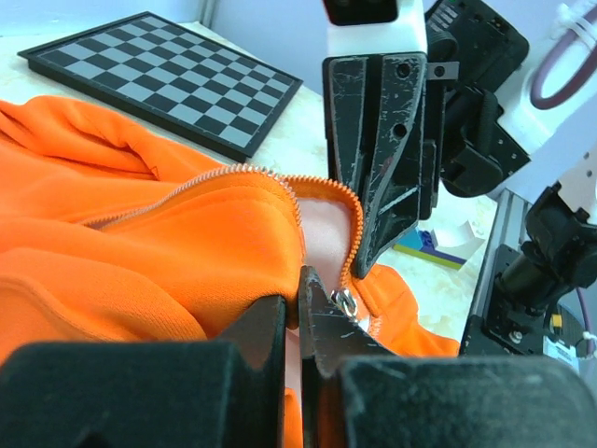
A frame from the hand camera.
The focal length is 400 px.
[request] Between point (399, 39) and point (175, 58), which is nearer the lens?
[reply] point (399, 39)
[request] From point (399, 39), how far is point (452, 31) (m)? A rough figure will do. Digits only.
[reply] 0.08
[request] Depth reading at point (351, 202) (m)? A rough figure will do. Digits only.
[reply] 0.19
[request] Point (452, 31) or point (573, 244): which one is nearer the camera?
[reply] point (452, 31)
[request] Tell me the distance from the viewpoint to point (423, 175). In m, please. A rough figure will do. Digits only.
[reply] 0.25
